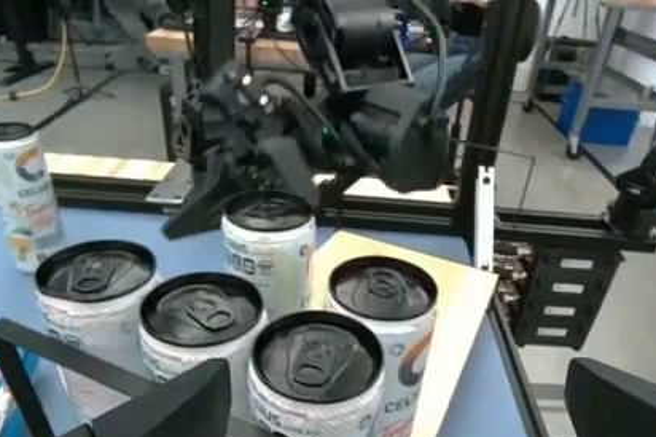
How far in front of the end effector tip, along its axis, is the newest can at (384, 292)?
approx. 141 millimeters
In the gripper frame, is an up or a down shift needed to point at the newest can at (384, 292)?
down
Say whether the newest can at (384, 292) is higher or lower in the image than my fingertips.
higher
